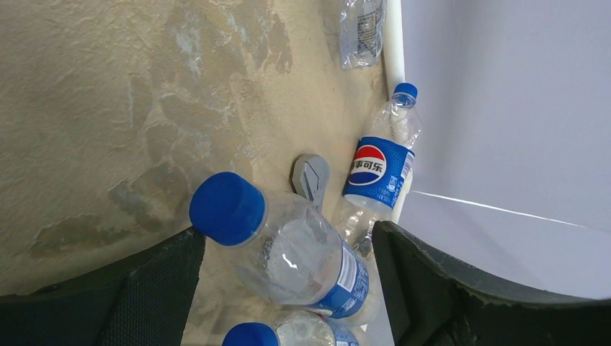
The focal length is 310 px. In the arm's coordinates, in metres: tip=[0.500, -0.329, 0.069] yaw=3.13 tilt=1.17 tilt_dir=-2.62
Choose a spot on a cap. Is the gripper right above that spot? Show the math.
Cap: pixel (228, 202)
Where the gripper would land: (272, 220)
Gap right in the picture: about -0.024 m
Gap up in the picture: about 0.020 m
Picture right, in the arm's axes = (cos(yaw), sin(yaw)) = (cos(3.13), sin(3.13)) = (-1.000, 0.012)
Picture up, in the arm's axes = (-sin(yaw), cos(yaw)) = (-0.012, -1.000)
Move = gap right * picture right + gap up * picture up = -0.024 * (-1.000, 0.012) + 0.020 * (-0.012, -1.000) = (0.024, -0.020) m
Target = tip + move = (0.500, -0.329) + (0.024, -0.020) = (0.524, -0.349) m
Distance to move = sqrt(0.024^2 + (-0.020)^2) = 0.031 m
Lined up (within 0.02 m)? 0.031 >= 0.02, so no
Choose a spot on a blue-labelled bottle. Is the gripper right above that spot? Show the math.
Blue-labelled bottle: pixel (336, 281)
Where the gripper would land: (272, 220)
Gap right in the picture: about 0.038 m
Gap up in the picture: about -0.057 m
Picture right, in the arm's axes = (cos(yaw), sin(yaw)) = (cos(3.13), sin(3.13)) = (-1.000, 0.012)
Picture up, in the arm's axes = (-sin(yaw), cos(yaw)) = (-0.012, -1.000)
Move = gap right * picture right + gap up * picture up = 0.038 * (-1.000, 0.012) + (-0.057) * (-0.012, -1.000) = (-0.037, 0.057) m
Target = tip + move = (0.500, -0.329) + (-0.037, 0.057) = (0.463, -0.272) m
Distance to move = sqrt((-0.037)^2 + 0.057^2) = 0.068 m
Lined up (within 0.02 m)? 0.068 >= 0.02, so no
